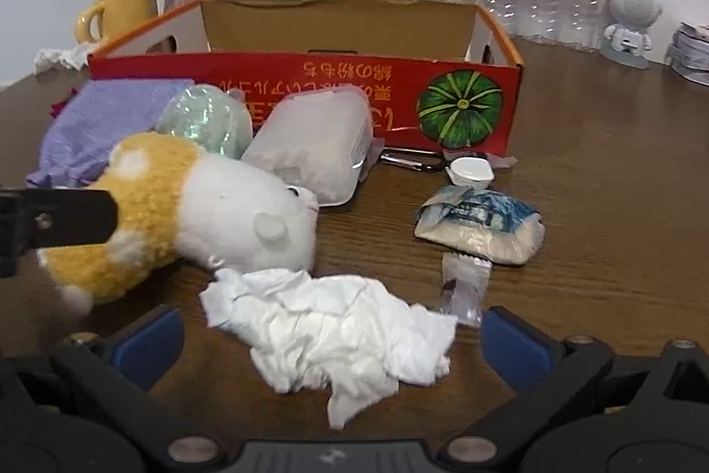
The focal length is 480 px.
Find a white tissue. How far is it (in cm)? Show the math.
Pixel: (345, 335)
Endpoints: (208, 286), (420, 385)
Apparent size = sqrt((420 - 208)**2 + (385 - 286)**2) = 234 px
Actual size ~ 9.0 cm
Depth = focal length * actual size / apparent size = 480 * 9.0 / 234 = 18.5 cm
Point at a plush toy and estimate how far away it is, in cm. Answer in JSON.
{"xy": [207, 208], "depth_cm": 21.1}
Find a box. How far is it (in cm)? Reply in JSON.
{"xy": [437, 69], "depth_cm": 30.0}
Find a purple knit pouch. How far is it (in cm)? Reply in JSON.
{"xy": [104, 113], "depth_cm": 29.8}
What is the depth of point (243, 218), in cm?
20.5
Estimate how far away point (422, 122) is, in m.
0.32
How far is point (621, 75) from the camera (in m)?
0.53
